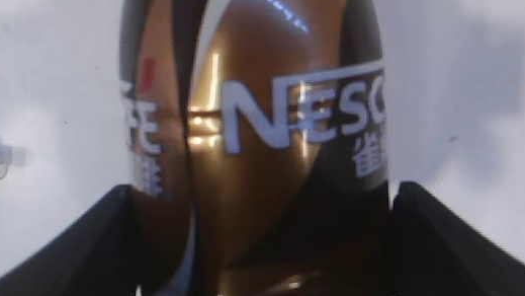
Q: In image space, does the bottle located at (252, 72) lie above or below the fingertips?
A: Above
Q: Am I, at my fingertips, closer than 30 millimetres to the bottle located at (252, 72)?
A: No
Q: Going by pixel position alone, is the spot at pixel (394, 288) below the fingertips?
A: Yes
